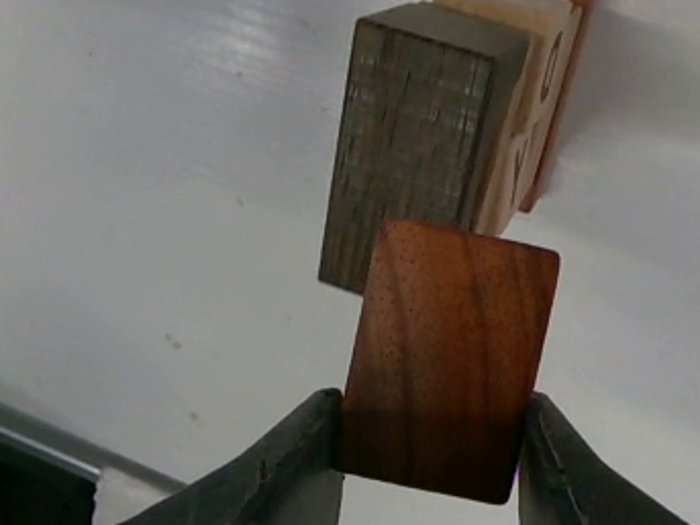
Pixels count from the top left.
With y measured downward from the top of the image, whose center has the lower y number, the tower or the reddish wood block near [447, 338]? The tower.
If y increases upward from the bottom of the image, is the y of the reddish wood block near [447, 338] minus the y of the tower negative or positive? Negative.
